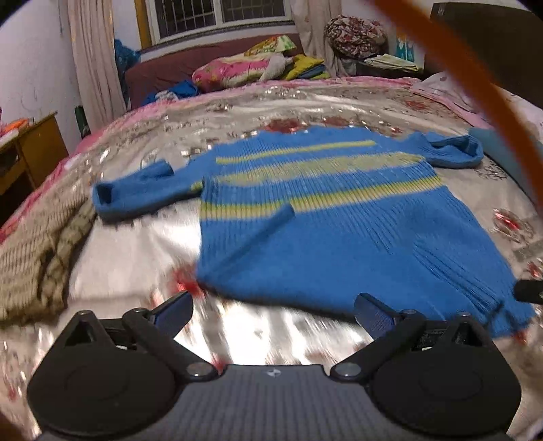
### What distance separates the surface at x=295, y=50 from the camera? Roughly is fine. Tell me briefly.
Estimated at 164 centimetres.

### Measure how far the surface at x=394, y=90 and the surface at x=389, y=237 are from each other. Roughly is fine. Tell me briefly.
Roughly 98 centimetres in a straight line.

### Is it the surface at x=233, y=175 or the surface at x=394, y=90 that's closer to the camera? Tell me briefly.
I'd say the surface at x=233, y=175.

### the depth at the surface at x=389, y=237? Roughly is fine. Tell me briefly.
Maybe 23 centimetres.

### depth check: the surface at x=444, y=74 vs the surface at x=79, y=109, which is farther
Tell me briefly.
It's the surface at x=79, y=109.

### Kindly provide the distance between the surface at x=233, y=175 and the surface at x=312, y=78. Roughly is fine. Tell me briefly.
About 170 centimetres, straight-line.

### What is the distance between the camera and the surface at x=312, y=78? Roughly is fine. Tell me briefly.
Roughly 161 centimetres.

